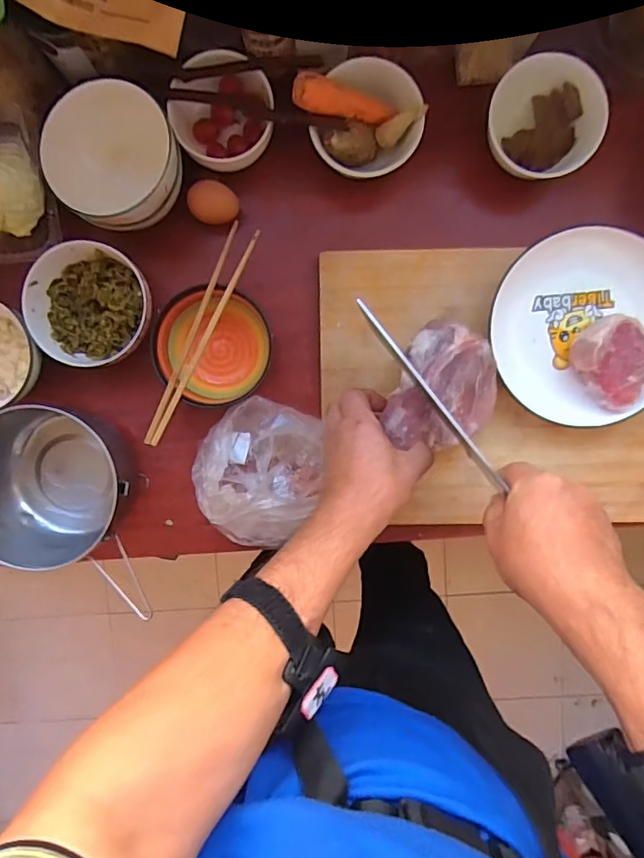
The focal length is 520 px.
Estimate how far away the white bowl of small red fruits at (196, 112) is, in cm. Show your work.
Endpoints: (220, 48), (220, 173)
Real span ≈ 12.8 cm
Apparent span = 173 - 48 = 125 px
Depth = focal length * real span / apparent span = 520 * 12.8 / 125 = 53.2 cm
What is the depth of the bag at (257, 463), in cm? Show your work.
Endpoints: (256, 395), (256, 548)
Real span ≈ 15.8 cm
Apparent span = 548 - 395 = 153 px
Depth = focal length * real span / apparent span = 520 * 15.8 / 153 = 53.7 cm
